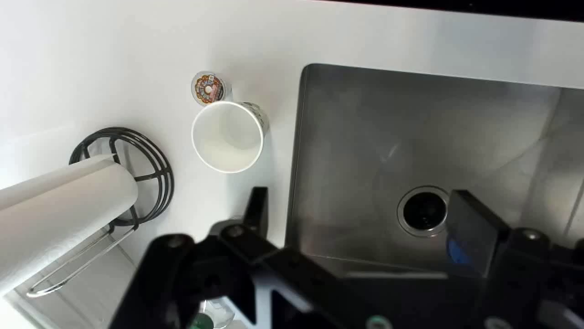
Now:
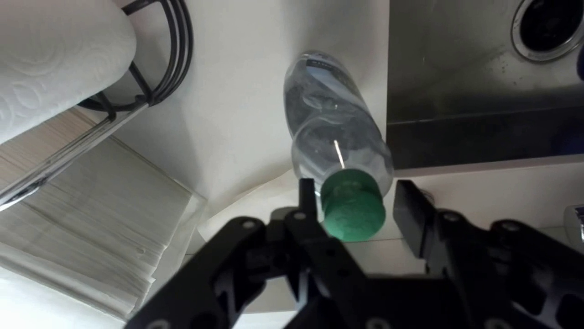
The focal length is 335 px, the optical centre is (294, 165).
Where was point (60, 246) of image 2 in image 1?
[57, 310]
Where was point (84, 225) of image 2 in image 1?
[73, 297]
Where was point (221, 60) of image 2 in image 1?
[187, 208]
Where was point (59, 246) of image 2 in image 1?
[56, 309]
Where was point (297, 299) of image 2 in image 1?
on the gripper
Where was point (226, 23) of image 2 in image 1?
[193, 190]
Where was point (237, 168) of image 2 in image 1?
hidden
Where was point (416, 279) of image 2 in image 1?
on the gripper
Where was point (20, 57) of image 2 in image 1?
[75, 227]
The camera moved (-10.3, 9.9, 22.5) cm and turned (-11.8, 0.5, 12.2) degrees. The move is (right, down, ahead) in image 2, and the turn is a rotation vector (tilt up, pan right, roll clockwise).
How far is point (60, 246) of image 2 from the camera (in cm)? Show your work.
Same point in image 1: (57, 310)
Lens distortion: small
Corrected for the turn = (57, 310) rotated by (11.8, -0.5, -12.2) degrees = (97, 277)
Parallax in x = 97 − 60 = 37 px
Pixels from centre = 97 − 294 = -197 px
Depth = (focal length × move right − pixels from centre × move ahead) ÷ parallax = (335 × (-10.3) − (-197) × 22.5) ÷ 37 = (-3450.5 − (-4432.5)) ÷ 37 = 982 ÷ 37 = 26.5 cm
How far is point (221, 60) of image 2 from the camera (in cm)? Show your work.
Same point in image 1: (187, 208)
Lens distortion: small
Corrected for the turn = (187, 208) rotated by (11.8, -0.5, -12.2) degrees = (189, 161)
Parallax in y = 161 − 60 = 101 px
Pixels from centre = 161 − 165 = -4 px
Depth = (focal length × move down − pixels from centre × move ahead) ÷ parallax = (335 × 9.9 − (-4) × 22.5) ÷ 101 = (3316.5 − (-90)) ÷ 101 = 3406.5 ÷ 101 = 33.7 cm
